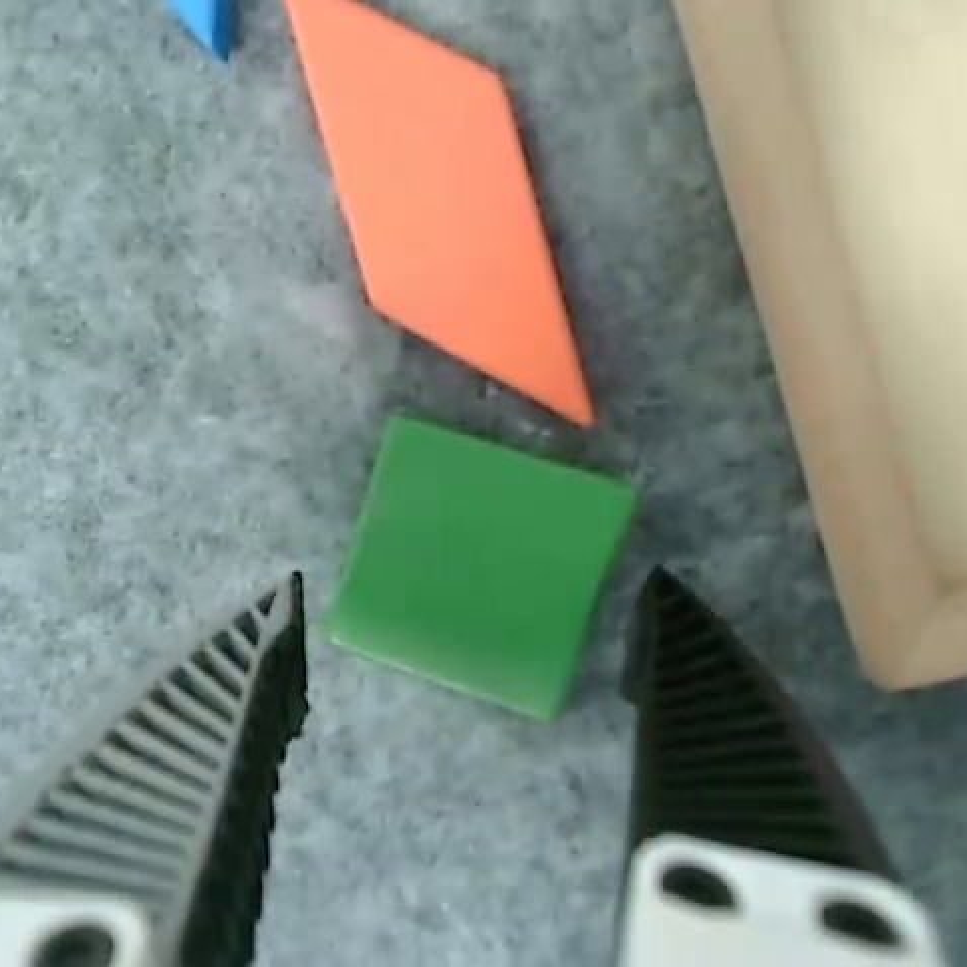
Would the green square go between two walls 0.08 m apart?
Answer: yes
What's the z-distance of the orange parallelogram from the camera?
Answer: 0.123 m
